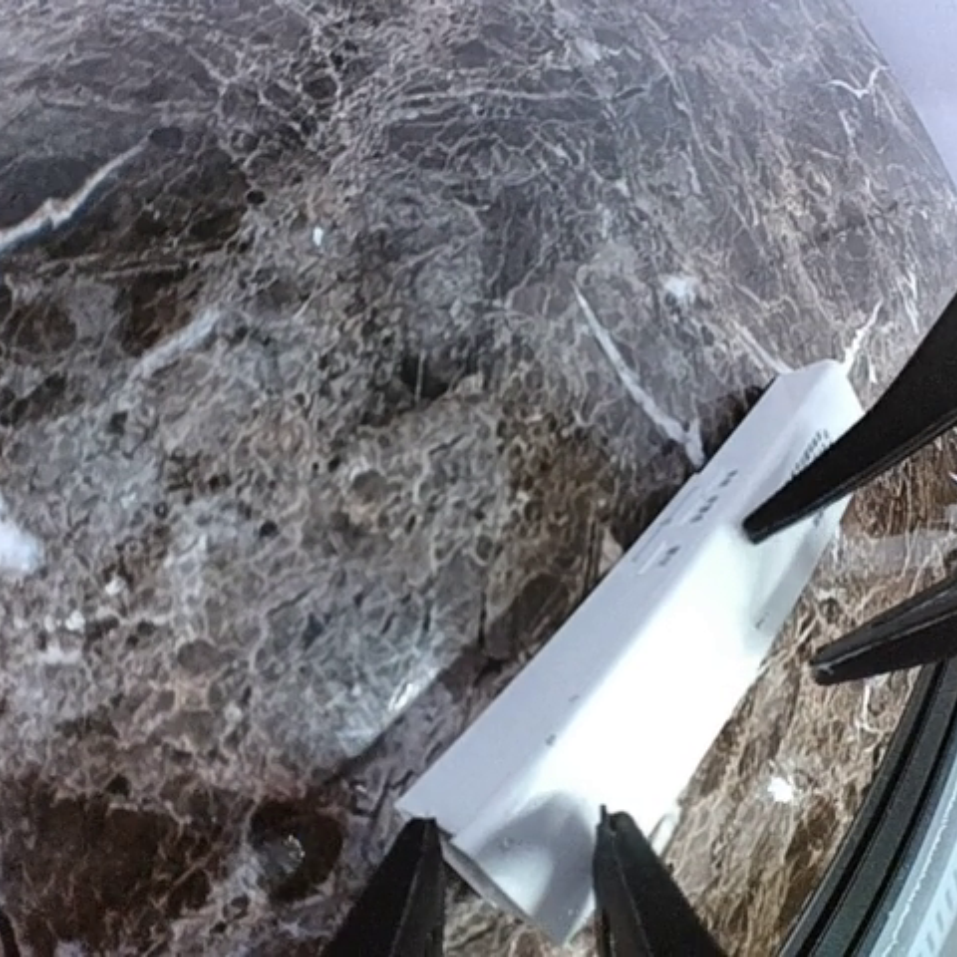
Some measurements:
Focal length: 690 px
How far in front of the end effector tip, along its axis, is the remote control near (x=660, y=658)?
approx. 2.5 centimetres
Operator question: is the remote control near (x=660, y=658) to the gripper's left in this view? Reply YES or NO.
NO
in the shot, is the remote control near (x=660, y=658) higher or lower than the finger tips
higher
